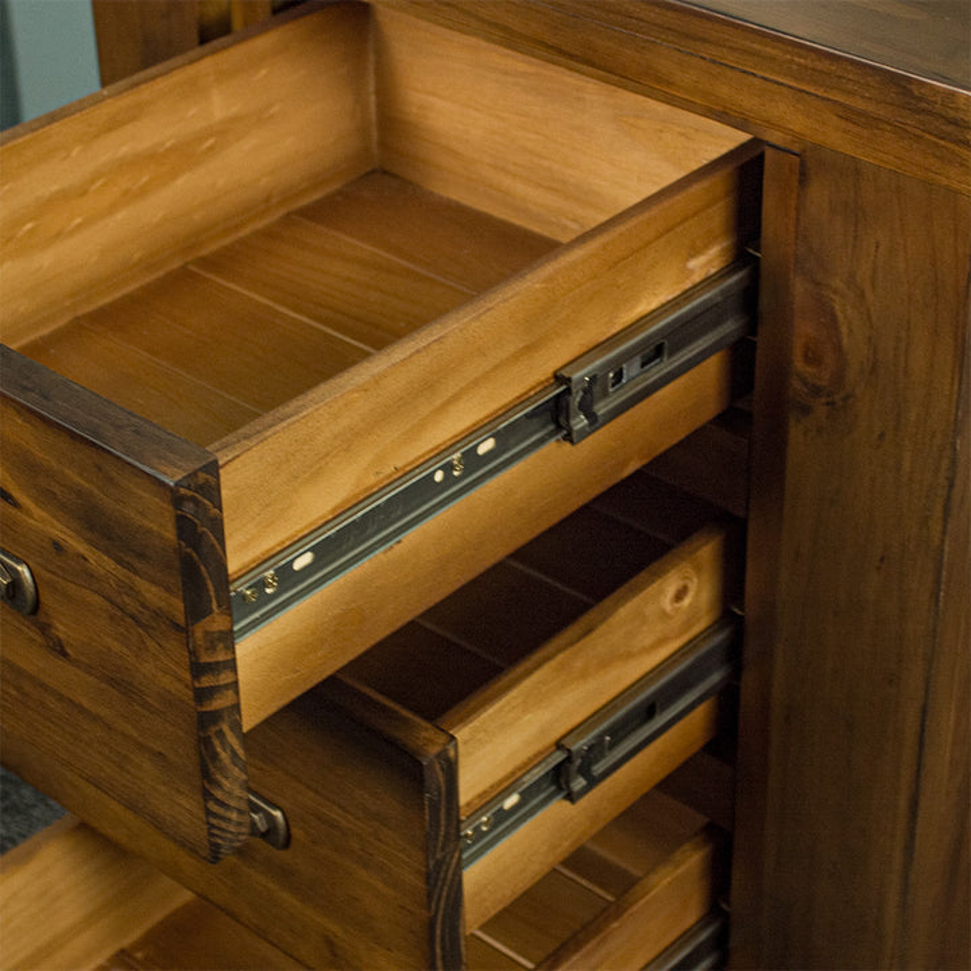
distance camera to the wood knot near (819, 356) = 1.38 metres
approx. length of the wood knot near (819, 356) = 0.05 metres
